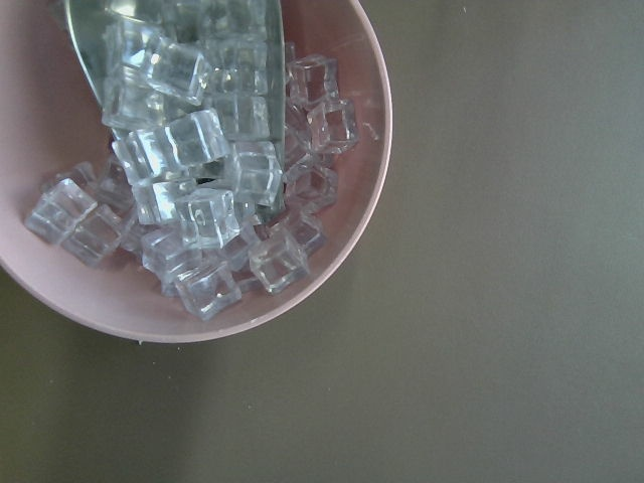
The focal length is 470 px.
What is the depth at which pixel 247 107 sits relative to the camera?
0.717 ft

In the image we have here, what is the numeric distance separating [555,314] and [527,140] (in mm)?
119

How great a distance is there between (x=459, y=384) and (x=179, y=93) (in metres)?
0.250

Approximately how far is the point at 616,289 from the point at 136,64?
1.058 ft

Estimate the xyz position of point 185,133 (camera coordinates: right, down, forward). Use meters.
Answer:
(-0.063, -0.049, 0.212)

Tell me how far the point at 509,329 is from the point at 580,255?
6.9cm

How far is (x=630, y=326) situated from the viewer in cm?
31.6

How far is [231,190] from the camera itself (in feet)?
0.723

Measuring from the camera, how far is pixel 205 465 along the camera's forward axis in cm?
31.1

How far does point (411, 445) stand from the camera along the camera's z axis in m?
0.315

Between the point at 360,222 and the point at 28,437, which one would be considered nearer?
the point at 360,222

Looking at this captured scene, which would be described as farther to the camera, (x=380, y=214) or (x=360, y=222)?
(x=380, y=214)

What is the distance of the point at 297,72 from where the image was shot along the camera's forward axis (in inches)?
10.00

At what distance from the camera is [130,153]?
218 mm

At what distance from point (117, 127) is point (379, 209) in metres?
0.165

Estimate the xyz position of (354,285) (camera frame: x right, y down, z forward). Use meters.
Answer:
(0.021, 0.030, 0.310)

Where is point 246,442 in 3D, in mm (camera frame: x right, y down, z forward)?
(-52, 136, 312)

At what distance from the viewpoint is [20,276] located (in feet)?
0.685

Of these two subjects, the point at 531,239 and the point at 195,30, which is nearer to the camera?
the point at 195,30

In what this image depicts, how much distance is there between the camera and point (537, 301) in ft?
1.028

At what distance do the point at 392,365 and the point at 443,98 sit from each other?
0.181m
